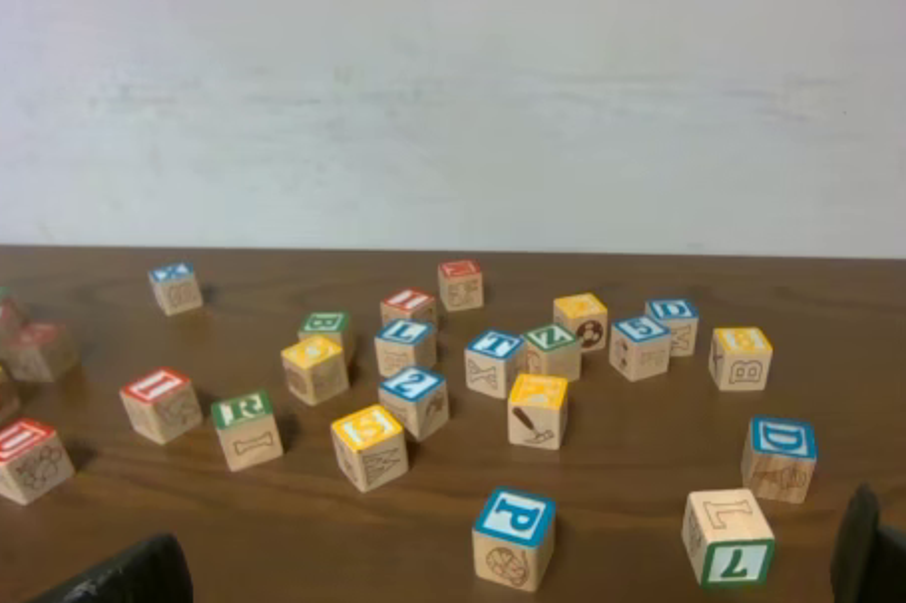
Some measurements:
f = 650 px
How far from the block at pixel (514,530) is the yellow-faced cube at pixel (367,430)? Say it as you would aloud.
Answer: four inches
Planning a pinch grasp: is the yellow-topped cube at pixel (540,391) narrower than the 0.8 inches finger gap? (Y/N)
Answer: N
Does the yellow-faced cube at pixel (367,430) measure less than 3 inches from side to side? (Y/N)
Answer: Y
